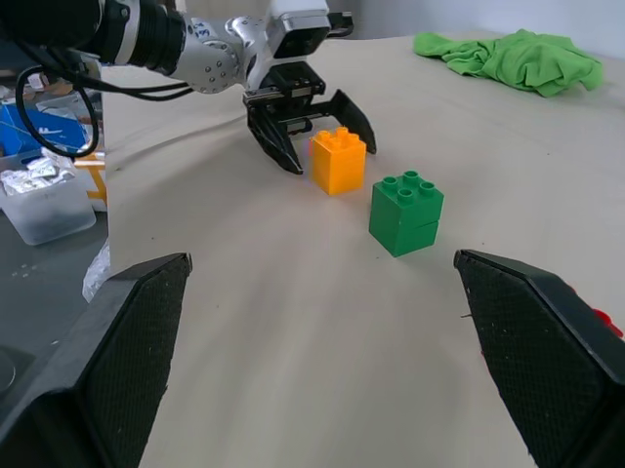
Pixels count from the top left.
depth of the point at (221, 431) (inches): 6.2
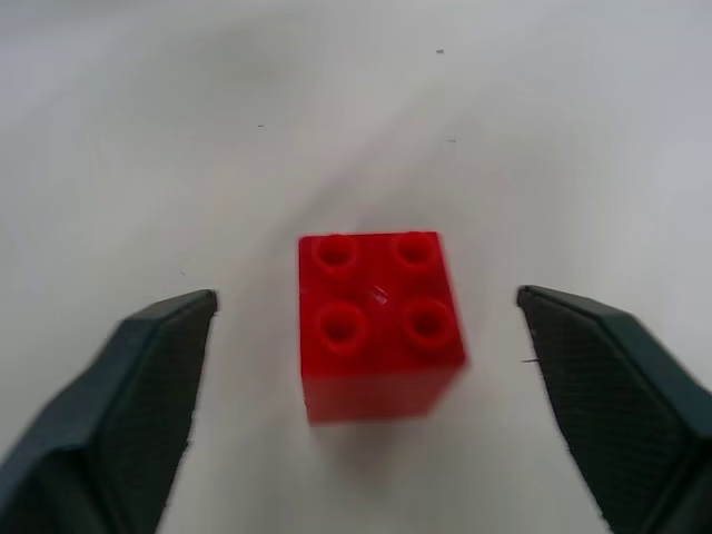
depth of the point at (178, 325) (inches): 3.1
